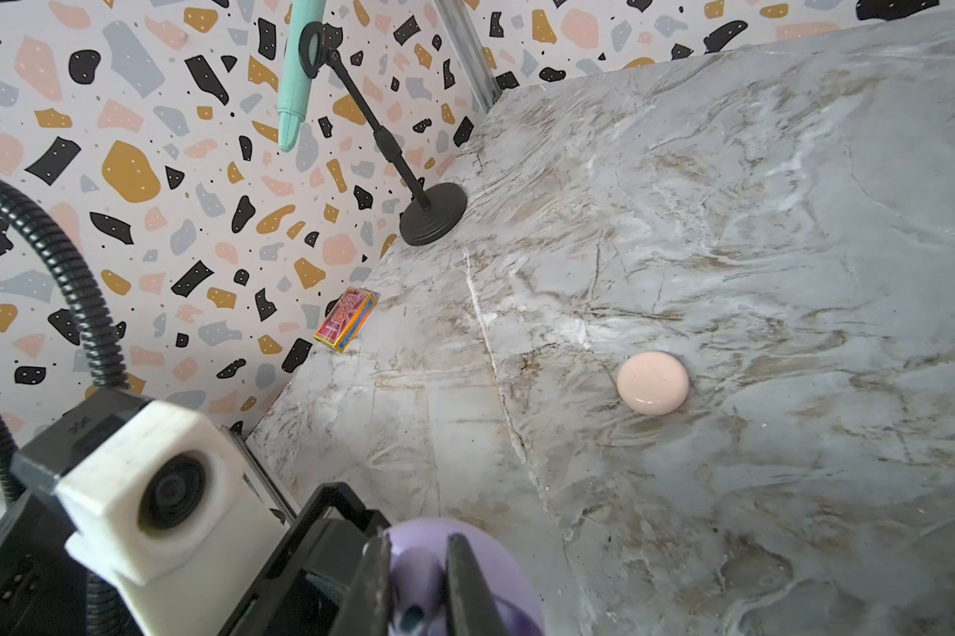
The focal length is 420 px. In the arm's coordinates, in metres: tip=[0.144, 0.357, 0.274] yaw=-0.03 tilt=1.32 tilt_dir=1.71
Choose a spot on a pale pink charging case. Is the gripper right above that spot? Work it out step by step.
Pale pink charging case: at (652, 383)
Going straight down, the gripper lands at: (419, 561)
Error right in the picture: about 0.069 m
Error up in the picture: about 0.166 m
Picture right, in the arm's axes = (cos(yaw), sin(yaw)) = (cos(-0.03), sin(-0.03)) = (1.000, -0.030)
Picture up, in the arm's axes = (-sin(yaw), cos(yaw)) = (0.030, 1.000)
Move = error right * picture right + error up * picture up = 0.069 * (1.000, -0.030) + 0.166 * (0.030, 1.000) = (0.074, 0.164) m
Goal = tip + move = (0.144, 0.357) + (0.074, 0.164) = (0.218, 0.521) m
Length of the move = sqrt(0.074^2 + 0.164^2) = 0.180 m
Lined up (within 0.02 m)? 0.180 >= 0.02, so no
